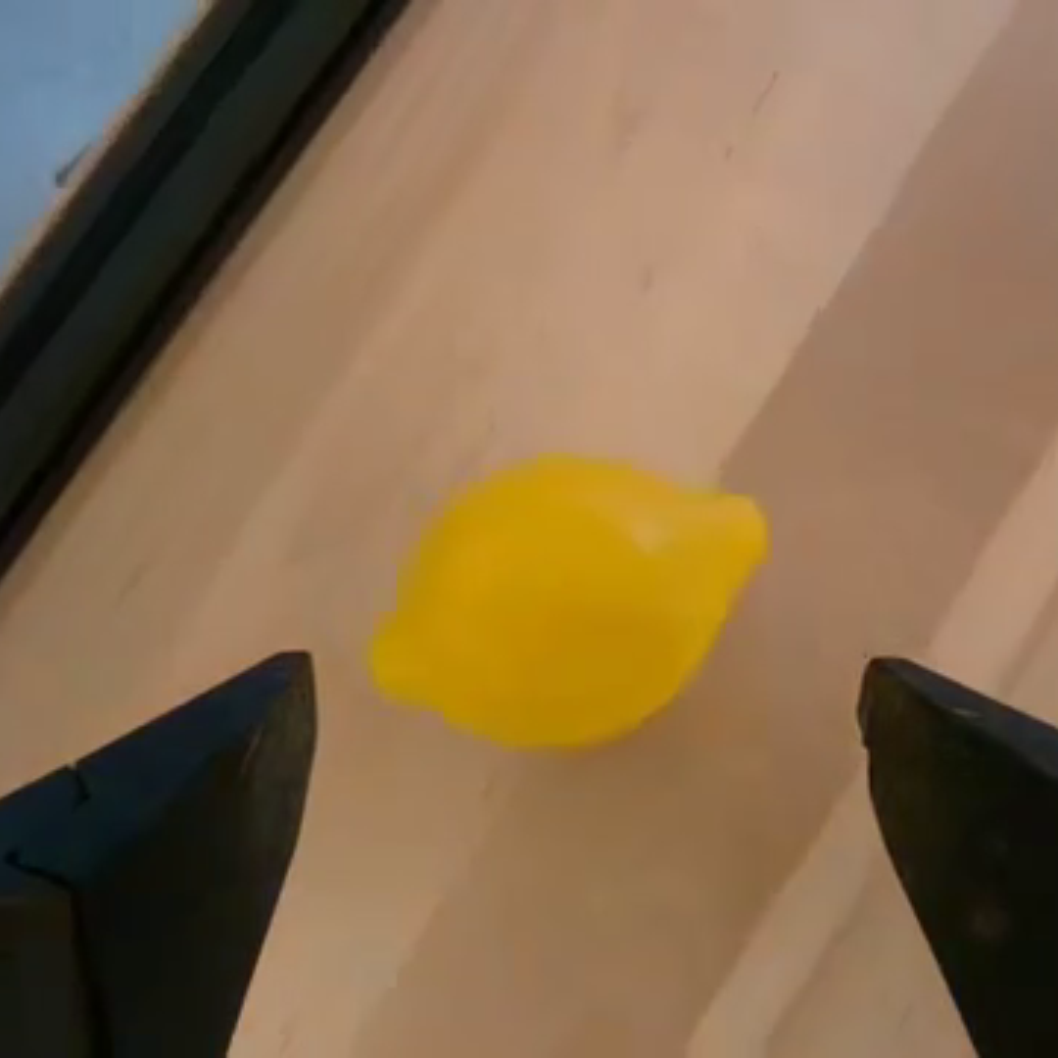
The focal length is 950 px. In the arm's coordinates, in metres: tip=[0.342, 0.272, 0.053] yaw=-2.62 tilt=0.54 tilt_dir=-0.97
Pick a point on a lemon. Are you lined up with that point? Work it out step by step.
Lemon: at (565, 598)
Spot straight below the gripper: (579, 708)
Offset right in the image ~ -0.002 m
Offset up in the image ~ 0.015 m
Image right, in the arm's axes = (cos(yaw), sin(yaw)) = (cos(-2.62), sin(-2.62)) = (-0.867, -0.498)
Image up, in the arm's axes = (-sin(yaw), cos(yaw)) = (0.498, -0.867)
Move = offset right * image right + offset up * image up = -0.002 * (-0.867, -0.498) + 0.015 * (0.498, -0.867) = (0.009, -0.012) m
Goal = tip + move = (0.342, 0.272) + (0.009, -0.012) = (0.351, 0.260) m
Distance to move = sqrt(0.009**2 + (-0.012)**2) = 0.015 m
Lined up (within 0.02 m)? 0.015 < 0.02, so yes
